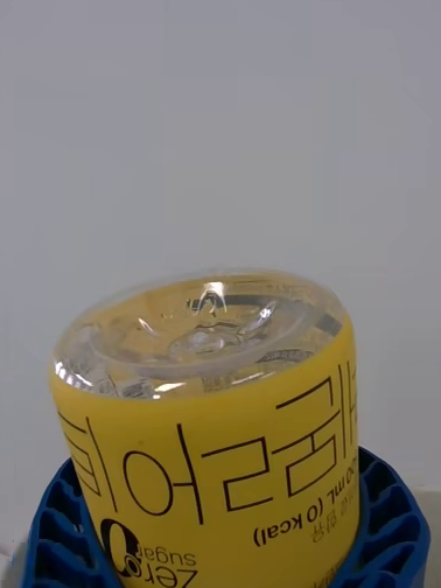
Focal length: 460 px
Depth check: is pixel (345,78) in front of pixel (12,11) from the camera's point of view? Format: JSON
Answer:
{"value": true}
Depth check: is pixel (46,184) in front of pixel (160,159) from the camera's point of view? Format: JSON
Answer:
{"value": false}
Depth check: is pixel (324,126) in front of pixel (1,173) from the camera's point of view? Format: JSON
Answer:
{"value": true}
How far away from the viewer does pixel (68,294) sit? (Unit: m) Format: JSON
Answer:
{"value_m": 0.503}
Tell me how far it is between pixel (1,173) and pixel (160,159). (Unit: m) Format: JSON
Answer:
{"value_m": 0.197}
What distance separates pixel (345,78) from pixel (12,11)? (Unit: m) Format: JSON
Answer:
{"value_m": 0.324}
